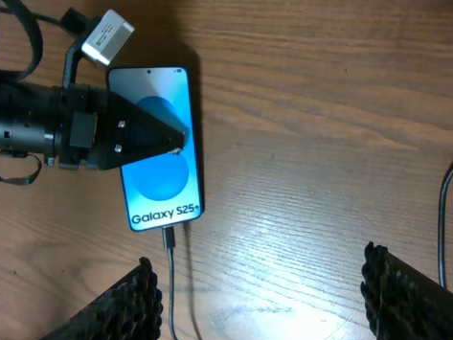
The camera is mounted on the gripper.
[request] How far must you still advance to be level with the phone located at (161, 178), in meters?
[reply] About 0.204 m along the axis.
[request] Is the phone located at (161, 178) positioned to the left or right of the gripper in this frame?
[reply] Left, no doubt.
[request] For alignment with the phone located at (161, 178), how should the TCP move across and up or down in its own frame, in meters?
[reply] Shift 0.090 m left and 0.063 m down.
